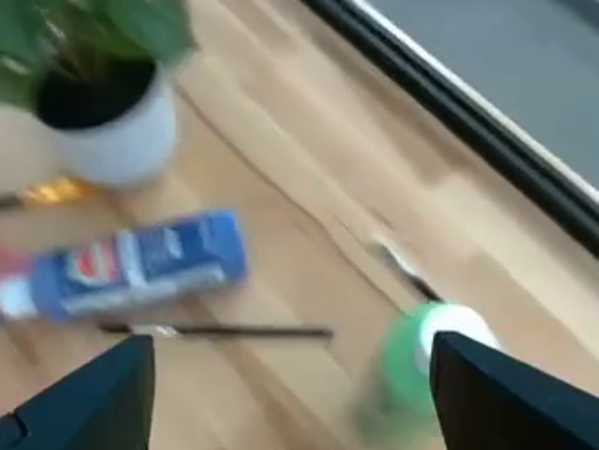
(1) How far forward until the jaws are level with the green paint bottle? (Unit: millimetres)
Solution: About 120mm.
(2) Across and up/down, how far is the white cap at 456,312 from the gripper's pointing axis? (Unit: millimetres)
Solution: Right: 72mm, down: 47mm.
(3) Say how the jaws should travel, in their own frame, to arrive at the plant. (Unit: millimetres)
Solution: Left: 123mm, up: 70mm, forward: 214mm.
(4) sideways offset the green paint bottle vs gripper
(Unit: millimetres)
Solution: Right: 55mm.
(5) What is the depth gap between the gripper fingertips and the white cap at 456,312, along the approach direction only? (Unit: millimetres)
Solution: About 122mm.
